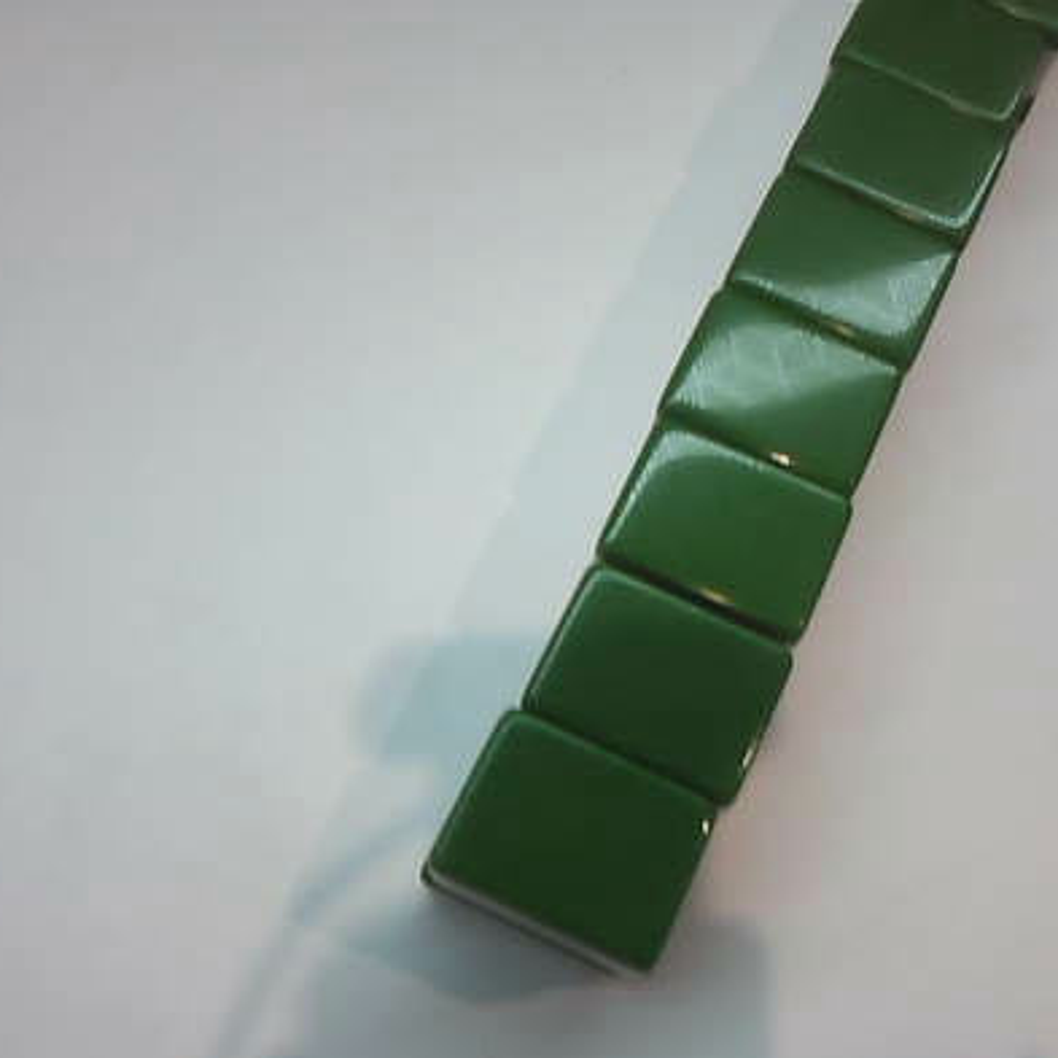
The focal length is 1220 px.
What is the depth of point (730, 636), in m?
0.233
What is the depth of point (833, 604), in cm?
28.7
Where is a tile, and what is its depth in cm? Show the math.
Pixel: (566, 835)
Edges: (464, 792), (681, 893)
Size in the image = √((681 − 464)² + (893 − 792)²) = 239 px
Actual size ≈ 4.3 cm
Distance = focal length × actual size ÷ size in the image = 1220 × 4.3 ÷ 239 = 21.9 cm
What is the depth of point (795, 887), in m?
0.264
